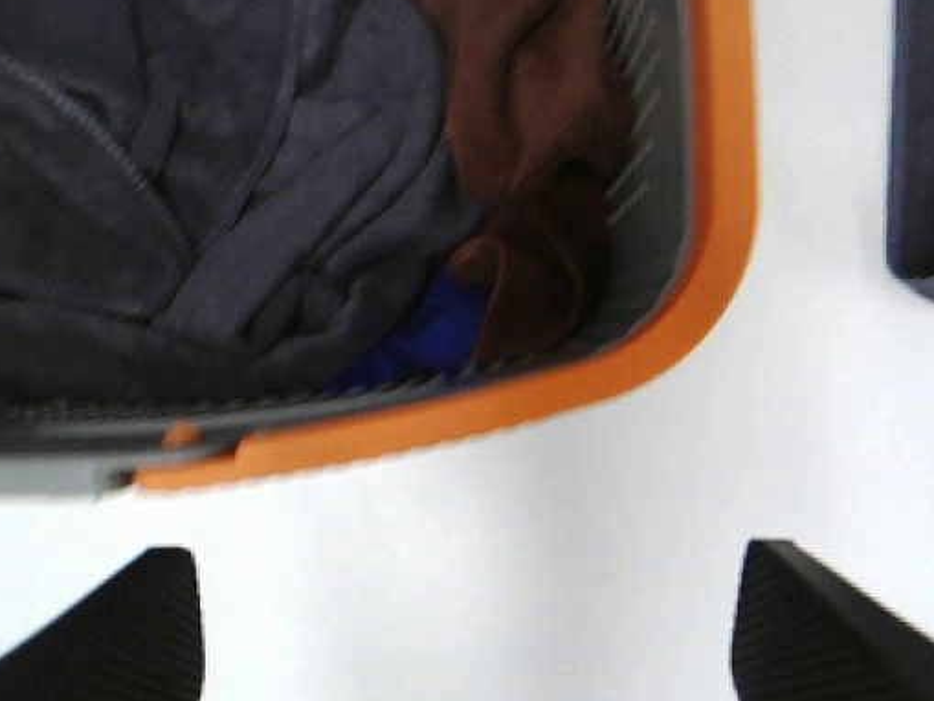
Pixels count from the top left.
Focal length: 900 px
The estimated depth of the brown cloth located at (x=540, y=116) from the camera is twenty-nine centimetres.
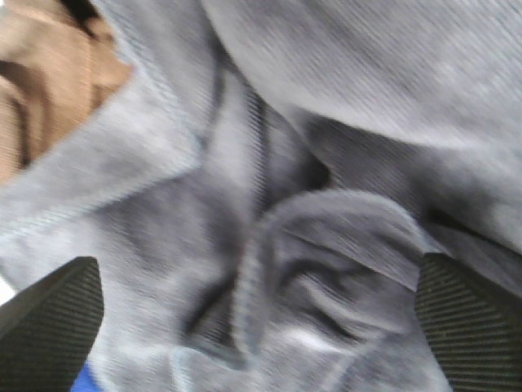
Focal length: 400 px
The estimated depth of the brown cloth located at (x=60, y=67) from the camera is eighteen centimetres.
